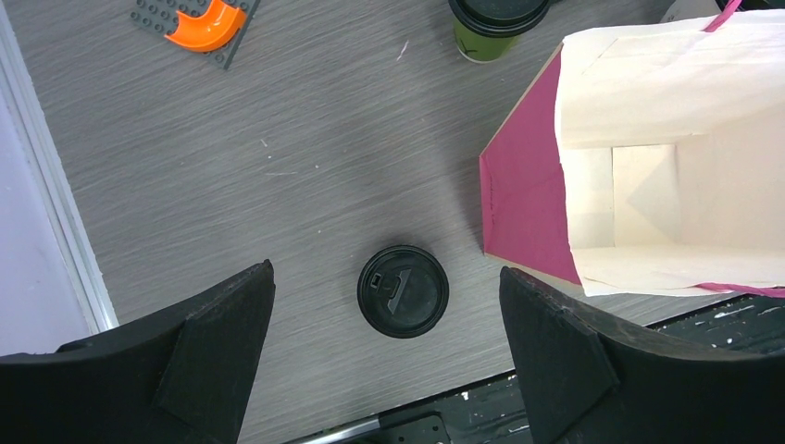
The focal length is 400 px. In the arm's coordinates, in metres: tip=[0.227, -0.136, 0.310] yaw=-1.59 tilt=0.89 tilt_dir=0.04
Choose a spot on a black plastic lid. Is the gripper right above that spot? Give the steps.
Black plastic lid: at (494, 18)
Going straight down, the gripper lands at: (405, 246)
Offset right in the image ≈ 0.074 m
Offset up in the image ≈ 0.187 m
Image right, in the arm's axes = (cos(yaw), sin(yaw)) = (cos(-1.59), sin(-1.59)) = (-0.019, -1.000)
Image up, in the arm's axes = (-sin(yaw), cos(yaw)) = (1.000, -0.019)
Move = offset right × image right + offset up × image up = 0.074 × (-0.019, -1.000) + 0.187 × (1.000, -0.019) = (0.186, -0.078) m
New position = tip + move = (0.227, -0.136) + (0.186, -0.078) = (0.413, -0.214) m
Distance to move = √(0.186² + (-0.078)²) = 0.202 m
Lined up (within 0.02 m)? 0.202 ≥ 0.02, so no
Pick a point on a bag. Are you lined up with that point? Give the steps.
Bag: at (633, 154)
Going straight down, the gripper lands at: (405, 246)
Offset right in the image ≈ 0.244 m
Offset up in the image ≈ 0.099 m
Image right, in the arm's axes = (cos(yaw), sin(yaw)) = (cos(-1.59), sin(-1.59)) = (-0.019, -1.000)
Image up, in the arm's axes = (-sin(yaw), cos(yaw)) = (1.000, -0.019)
Move = offset right × image right + offset up × image up = 0.244 × (-0.019, -1.000) + 0.099 × (1.000, -0.019) = (0.094, -0.246) m
New position = tip + move = (0.227, -0.136) + (0.094, -0.246) = (0.321, -0.382) m
Distance to move = √(0.094² + (-0.246)²) = 0.263 m
Lined up (within 0.02 m)? 0.263 ≥ 0.02, so no
